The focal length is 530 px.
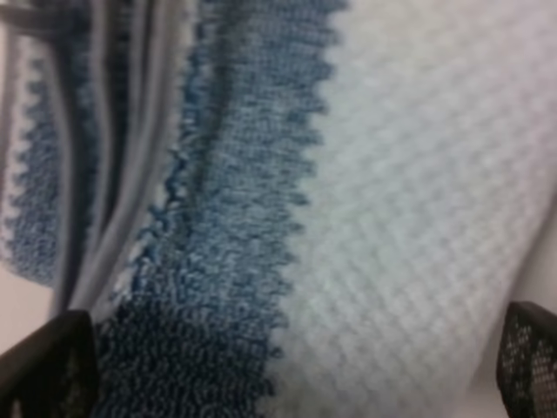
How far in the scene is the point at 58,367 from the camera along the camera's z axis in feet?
0.352

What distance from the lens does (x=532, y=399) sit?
0.106m

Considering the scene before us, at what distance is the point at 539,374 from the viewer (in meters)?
0.103

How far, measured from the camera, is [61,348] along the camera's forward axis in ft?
0.354
